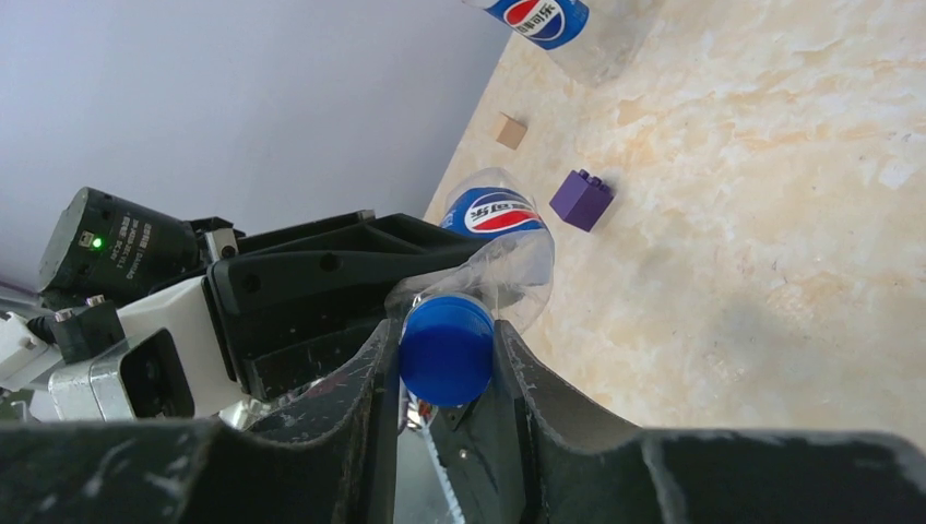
Which way — right or left — should the gripper move to back off from the purple cube @ (583, 197)?
(A) right (B) left
-> B
Work out the camera-relative left/right, up/down and forward/back move that takes the purple cube @ (583, 197) to the spot where the bottle @ (448, 302) is.
(A) right 11 cm, down 7 cm, back 25 cm (B) left 11 cm, down 7 cm, back 25 cm (C) left 11 cm, up 7 cm, back 25 cm (D) right 11 cm, up 7 cm, back 25 cm
-> B
